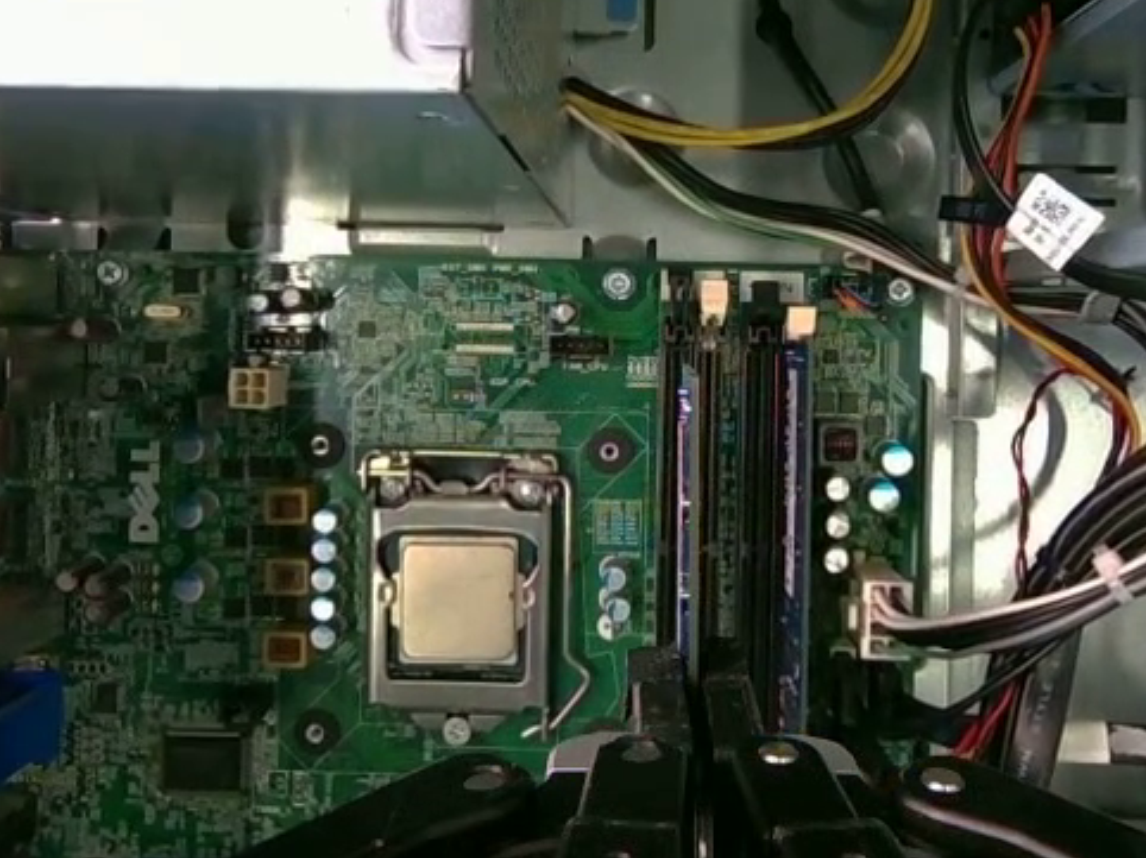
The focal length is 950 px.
Determine whether the CPU socket is wider than 2 cm.
[A] Yes
[B] No
[A]
Check the length of the CPU socket.
[A] 18.4 cm
[B] 6.6 cm
[C] 11.0 cm
[D] 3.9 cm
[B]
